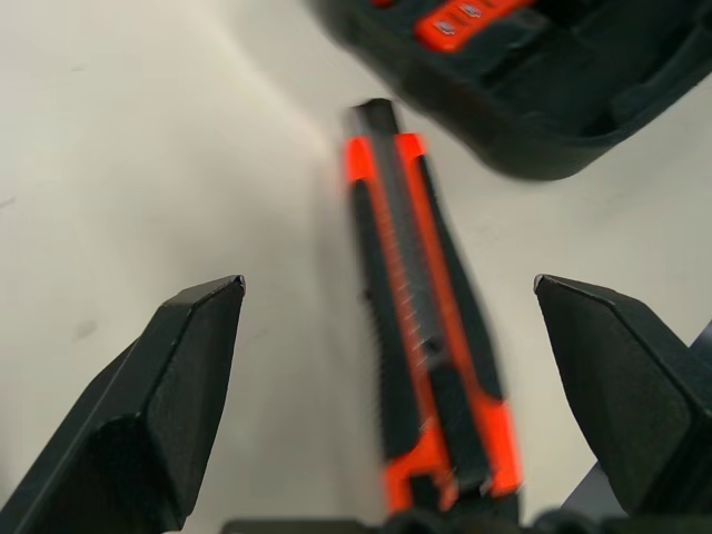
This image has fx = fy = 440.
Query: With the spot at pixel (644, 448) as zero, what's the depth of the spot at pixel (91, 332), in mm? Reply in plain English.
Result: About 71 millimeters.
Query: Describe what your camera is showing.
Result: An orange and black utility knife lies on a pale surface between two dark gripper fingers, with part of a dark case holding something orange at the top right.
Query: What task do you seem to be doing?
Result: Probably picking up a utility knife
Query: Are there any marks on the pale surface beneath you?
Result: Yes, it has a few faint dark smudges on the left side.
